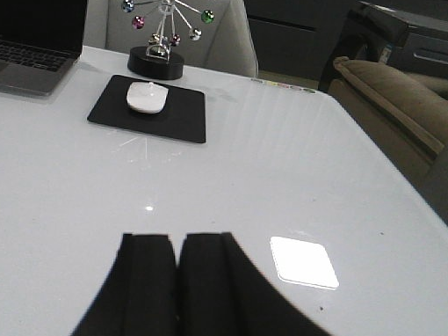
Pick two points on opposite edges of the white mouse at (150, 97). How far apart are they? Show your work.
True size ≈ 5.7 cm
Edge pixels: (127, 92), (164, 101)
Size in pixels = √((164 − 127)² + (101 − 92)²) = 38 px
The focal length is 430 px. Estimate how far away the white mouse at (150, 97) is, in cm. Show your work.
Depth = focal length × true size / size in pixels = 430 × 5.7 / 38 = 64.5 cm
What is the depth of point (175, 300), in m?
0.090
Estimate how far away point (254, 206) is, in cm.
47.3
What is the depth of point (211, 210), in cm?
44.9
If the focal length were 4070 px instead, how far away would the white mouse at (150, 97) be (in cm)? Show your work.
Depth = focal length × true size / size in pixels = 4070 × 5.7 / 38 = 610.5 cm
